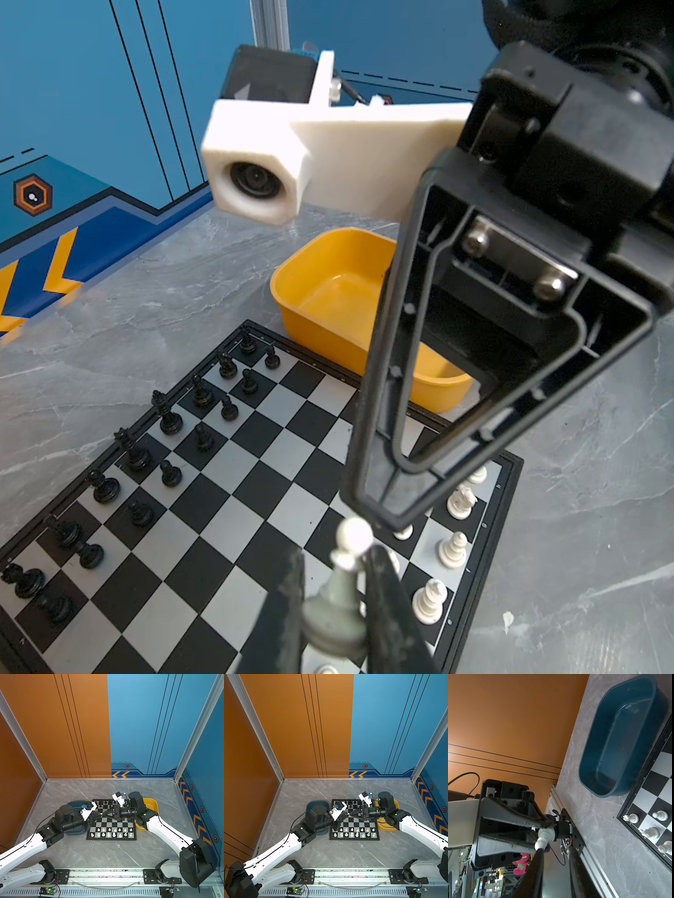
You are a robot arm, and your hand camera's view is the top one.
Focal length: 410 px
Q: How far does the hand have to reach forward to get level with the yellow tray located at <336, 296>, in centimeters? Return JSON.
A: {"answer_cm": 43.0}
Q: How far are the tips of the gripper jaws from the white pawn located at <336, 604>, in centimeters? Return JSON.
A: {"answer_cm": 0.8}
